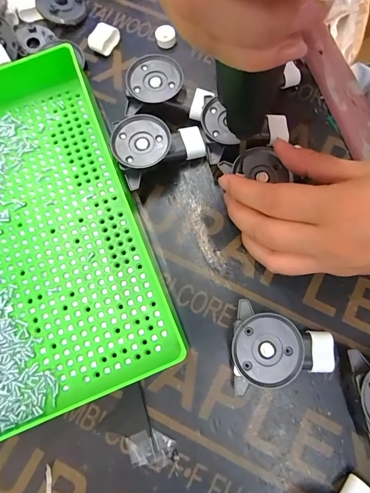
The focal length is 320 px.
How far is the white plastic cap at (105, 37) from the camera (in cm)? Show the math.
Edge pixels: (113, 26), (94, 52)
Actual span ≈ 2.8 cm
Apparent span = √((113 − 94)² + (52 − 26)²) = 32 px
Depth = focal length × actual span / apparent span = 320 × 2.8 / 32 = 28.0 cm
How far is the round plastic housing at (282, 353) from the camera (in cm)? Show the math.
Edge pixels: (230, 347), (334, 347)
Actual span ≈ 6.7 cm
Apparent span = 334 − 230 = 104 px
Depth = focal length × actual span / apparent span = 320 × 6.7 / 104 = 20.6 cm
